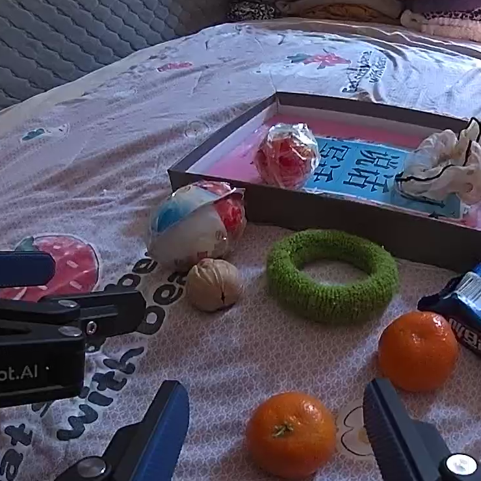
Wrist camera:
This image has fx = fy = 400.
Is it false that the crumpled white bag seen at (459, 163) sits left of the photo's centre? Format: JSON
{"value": "yes"}

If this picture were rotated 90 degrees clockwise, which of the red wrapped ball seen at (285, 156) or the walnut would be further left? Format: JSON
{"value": "the walnut"}

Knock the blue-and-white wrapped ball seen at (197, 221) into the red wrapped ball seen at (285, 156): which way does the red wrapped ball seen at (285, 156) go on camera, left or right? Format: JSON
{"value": "right"}

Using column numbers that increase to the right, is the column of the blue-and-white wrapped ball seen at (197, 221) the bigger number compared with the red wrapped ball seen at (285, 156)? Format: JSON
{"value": "no"}

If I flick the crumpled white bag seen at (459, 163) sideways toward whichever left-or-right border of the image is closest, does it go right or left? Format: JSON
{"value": "right"}

